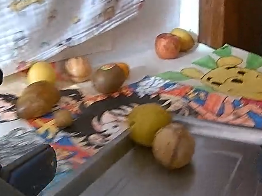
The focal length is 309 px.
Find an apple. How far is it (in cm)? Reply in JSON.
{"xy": [166, 45], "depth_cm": 70.2}
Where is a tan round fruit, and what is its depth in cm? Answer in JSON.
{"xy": [172, 145], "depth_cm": 32.5}
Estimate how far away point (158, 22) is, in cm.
78.3
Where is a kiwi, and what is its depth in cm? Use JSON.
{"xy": [107, 78], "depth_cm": 52.4}
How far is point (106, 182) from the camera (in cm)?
31.7
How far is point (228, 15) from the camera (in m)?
0.75
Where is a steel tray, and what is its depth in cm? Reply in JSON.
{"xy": [216, 188], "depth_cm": 30.1}
